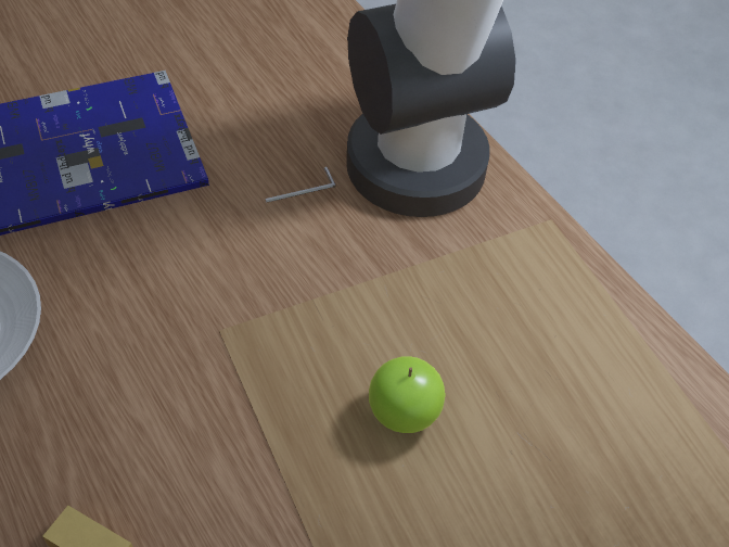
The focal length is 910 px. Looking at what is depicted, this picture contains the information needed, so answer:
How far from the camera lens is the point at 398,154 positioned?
85.1cm

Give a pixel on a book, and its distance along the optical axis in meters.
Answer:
[55,157], 0.885 meters

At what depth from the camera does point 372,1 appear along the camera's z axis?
234.7cm

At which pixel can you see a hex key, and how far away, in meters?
(307, 190), 0.881 meters

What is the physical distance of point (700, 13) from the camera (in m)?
2.381

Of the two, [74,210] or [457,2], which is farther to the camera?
[74,210]

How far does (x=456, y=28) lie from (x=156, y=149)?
1.123ft

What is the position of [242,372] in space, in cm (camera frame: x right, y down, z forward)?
(-10.0, 8.2, 75.3)

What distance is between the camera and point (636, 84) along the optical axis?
2.190m

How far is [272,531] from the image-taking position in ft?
2.202

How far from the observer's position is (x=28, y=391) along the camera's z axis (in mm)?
735

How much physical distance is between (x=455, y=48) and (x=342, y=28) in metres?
0.348

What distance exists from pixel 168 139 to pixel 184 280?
0.173m

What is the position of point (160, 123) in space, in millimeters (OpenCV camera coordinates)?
(-206, -151, 922)

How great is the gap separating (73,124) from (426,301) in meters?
0.401

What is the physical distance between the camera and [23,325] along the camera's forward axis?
29.74 inches

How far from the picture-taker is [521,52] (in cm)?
224.4

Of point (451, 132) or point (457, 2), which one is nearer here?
point (457, 2)
